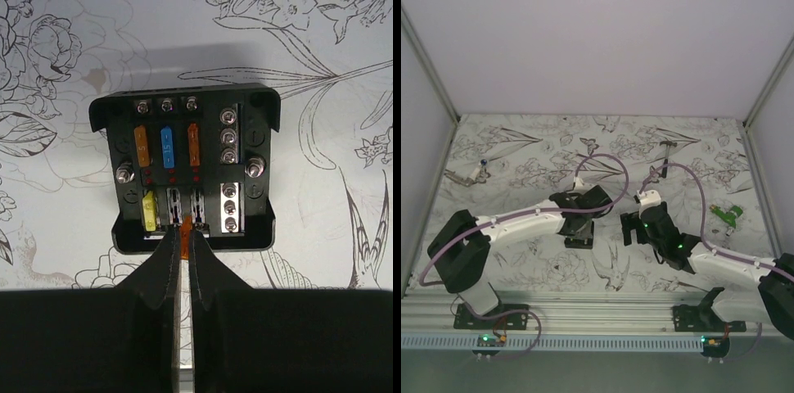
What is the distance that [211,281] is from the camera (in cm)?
8.5

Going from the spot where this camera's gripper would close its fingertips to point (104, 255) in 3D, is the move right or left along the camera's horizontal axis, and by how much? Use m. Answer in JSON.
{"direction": "left", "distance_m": 0.054}

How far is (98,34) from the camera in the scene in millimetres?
164

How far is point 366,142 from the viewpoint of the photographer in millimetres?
183

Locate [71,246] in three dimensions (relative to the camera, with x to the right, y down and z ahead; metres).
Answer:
(-0.086, 0.035, 0.218)

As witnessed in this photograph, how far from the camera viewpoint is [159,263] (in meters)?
0.10

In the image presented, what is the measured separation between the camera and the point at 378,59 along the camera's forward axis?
6.51 inches

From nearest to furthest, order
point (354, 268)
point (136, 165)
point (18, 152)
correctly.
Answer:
1. point (136, 165)
2. point (18, 152)
3. point (354, 268)

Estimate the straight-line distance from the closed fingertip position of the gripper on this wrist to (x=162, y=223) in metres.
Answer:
0.03

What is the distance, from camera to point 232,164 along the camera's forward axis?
0.16m

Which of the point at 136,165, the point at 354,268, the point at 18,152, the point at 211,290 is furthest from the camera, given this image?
the point at 354,268

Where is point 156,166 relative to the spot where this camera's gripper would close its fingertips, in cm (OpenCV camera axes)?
(-1.1, -3.4, 1.4)

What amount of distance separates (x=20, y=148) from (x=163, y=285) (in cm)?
15.5

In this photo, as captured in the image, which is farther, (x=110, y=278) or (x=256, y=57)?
(x=110, y=278)

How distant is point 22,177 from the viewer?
19.9 centimetres

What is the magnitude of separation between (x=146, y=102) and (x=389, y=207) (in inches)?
6.26

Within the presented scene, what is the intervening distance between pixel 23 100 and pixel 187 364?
0.16 m

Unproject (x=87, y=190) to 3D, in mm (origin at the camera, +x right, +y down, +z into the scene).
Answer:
(-69, -4, 201)

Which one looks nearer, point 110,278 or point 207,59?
point 207,59

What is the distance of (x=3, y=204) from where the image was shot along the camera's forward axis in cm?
20.6

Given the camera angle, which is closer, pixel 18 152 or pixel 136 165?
pixel 136 165

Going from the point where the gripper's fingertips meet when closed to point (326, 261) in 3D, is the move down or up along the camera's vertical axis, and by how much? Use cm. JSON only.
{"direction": "down", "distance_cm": 2.5}

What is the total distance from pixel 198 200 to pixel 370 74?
4.40 inches

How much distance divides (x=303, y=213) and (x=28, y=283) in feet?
0.66

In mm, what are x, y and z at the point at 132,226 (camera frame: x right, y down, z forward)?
(-38, 18, 187)

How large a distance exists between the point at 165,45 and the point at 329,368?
0.17m

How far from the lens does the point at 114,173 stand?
6.95 inches
